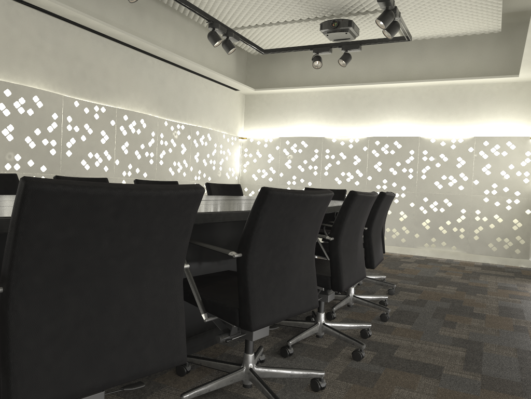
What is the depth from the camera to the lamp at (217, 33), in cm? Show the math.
Edges: (214, 22), (214, 47)
Physical size across the view ≈ 20.7 cm
Apparent size = 47 - 22 = 25 px
Focal length ≈ 460 px
Distance = focal length × physical size / apparent size = 460 × 20.7 / 25 = 380.9 cm
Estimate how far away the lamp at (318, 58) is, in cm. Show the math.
Edges: (318, 47), (318, 69)
Physical size across the view ≈ 20.1 cm
Apparent size = 69 - 47 = 22 px
Distance = focal length × physical size / apparent size = 460 × 20.1 / 22 = 420.3 cm
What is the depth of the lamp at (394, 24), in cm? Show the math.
Edges: (399, 10), (387, 37)
Physical size across the view ≈ 21.7 cm
Apparent size = √((399 - 387)² + (37 - 10)²) = 30 px
Distance = focal length × physical size / apparent size = 460 × 21.7 / 30 = 332.7 cm
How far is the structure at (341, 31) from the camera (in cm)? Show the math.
Edges: (320, 31), (359, 28)
Physical size across the view ≈ 38.8 cm
Apparent size = √((359 - 320)² + (31 - 28)²) = 39 px
Distance = focal length × physical size / apparent size = 460 × 38.8 / 39 = 457.6 cm
